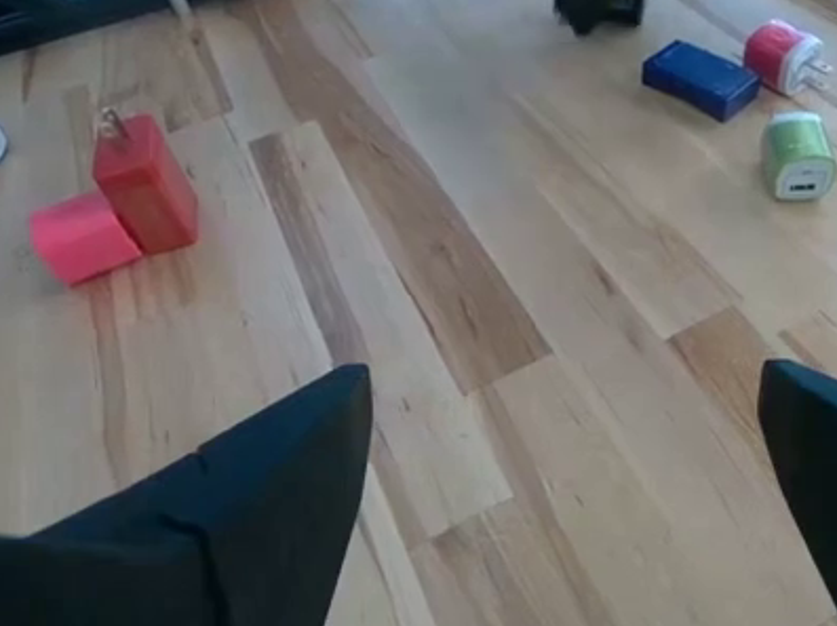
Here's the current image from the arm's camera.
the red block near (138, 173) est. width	3.9cm
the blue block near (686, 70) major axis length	6.5cm
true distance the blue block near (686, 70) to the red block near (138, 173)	30.0cm
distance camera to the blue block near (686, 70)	40.1cm
